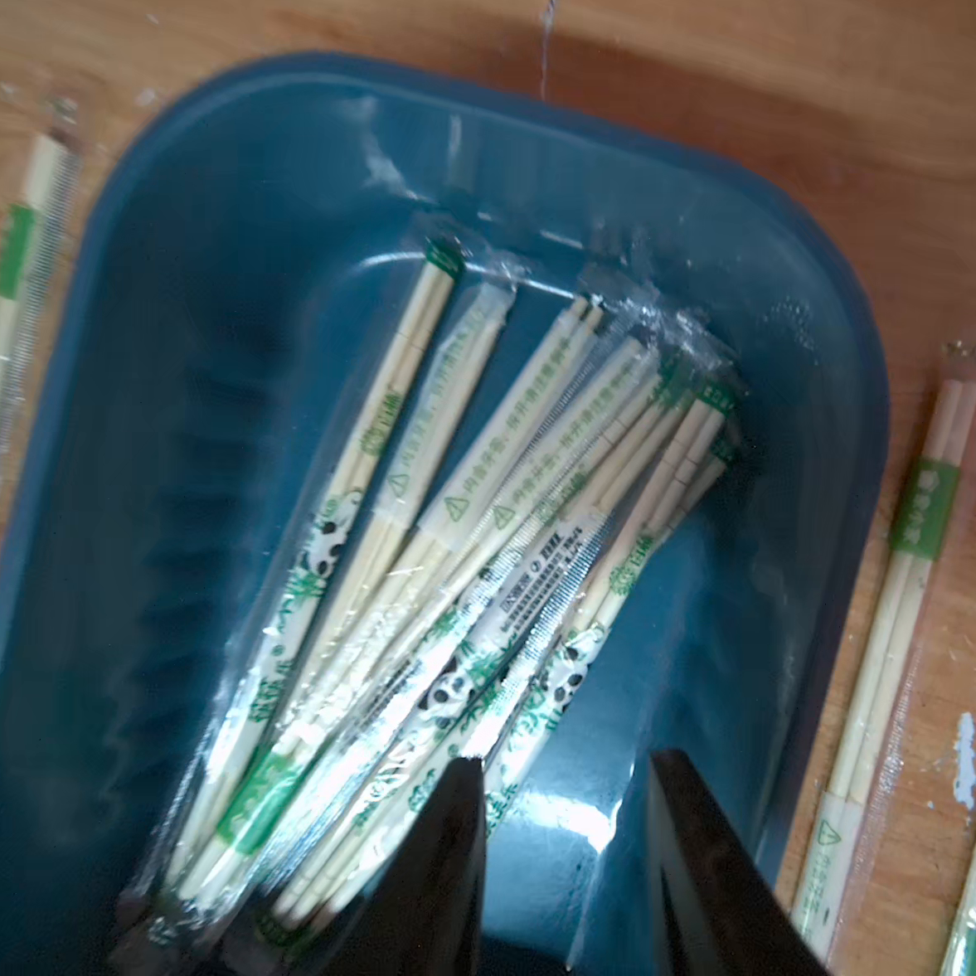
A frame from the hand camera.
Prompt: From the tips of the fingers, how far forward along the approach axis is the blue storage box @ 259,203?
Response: 3.9 inches

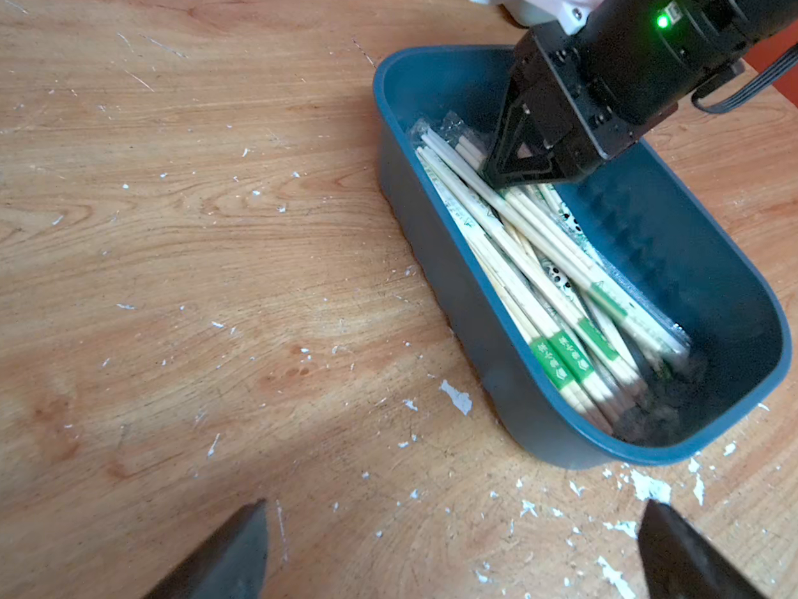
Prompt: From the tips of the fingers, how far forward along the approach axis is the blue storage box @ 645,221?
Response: 8.1 inches

